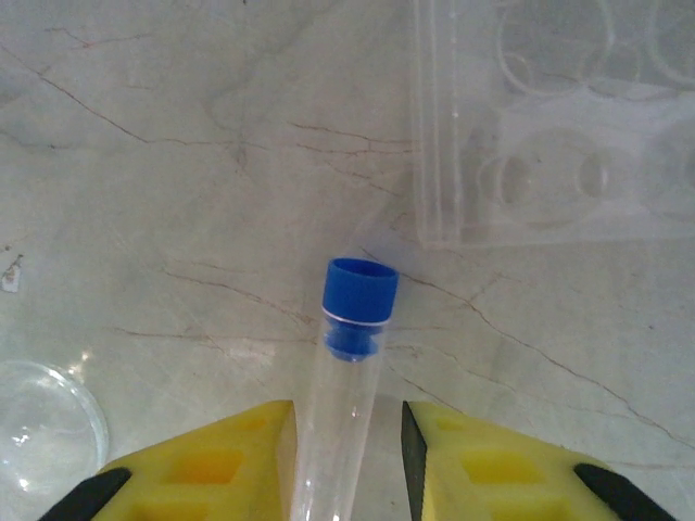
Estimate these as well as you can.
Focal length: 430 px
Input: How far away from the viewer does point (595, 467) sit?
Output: Depth: 6.2 cm.
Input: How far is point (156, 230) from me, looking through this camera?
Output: 10.5 cm from the camera.
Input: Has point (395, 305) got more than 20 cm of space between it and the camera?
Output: no
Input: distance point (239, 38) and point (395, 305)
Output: Around 6.9 cm, point to point.
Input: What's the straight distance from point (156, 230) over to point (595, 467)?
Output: Somewhere around 10.1 cm.
